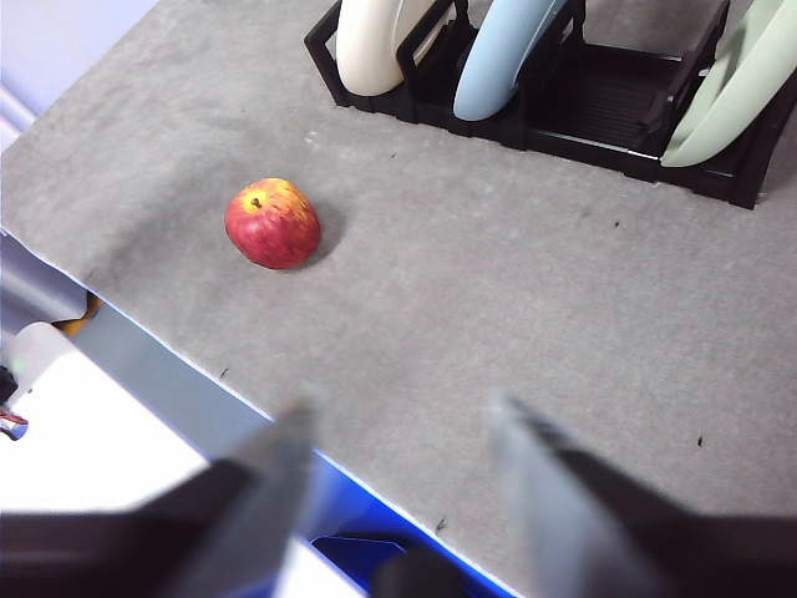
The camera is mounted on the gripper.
How far ahead, along the approach direction, is the apple at 272,224 from the gripper fingers?
A. 32 cm
B. 15 cm
Answer: A
fingertips to the rack at 604,106, forward component along the tool axis only?
A. 74 cm
B. 38 cm
Answer: B
What's the sideways correction so the jaws line up with the rack at 604,106?
A. right by 16 cm
B. left by 16 cm
Answer: A
gripper to the apple at 272,224: go left or go right?
A. right
B. left
Answer: B
up/down in my cam frame to face the rack at 604,106
A. up
B. down
Answer: A
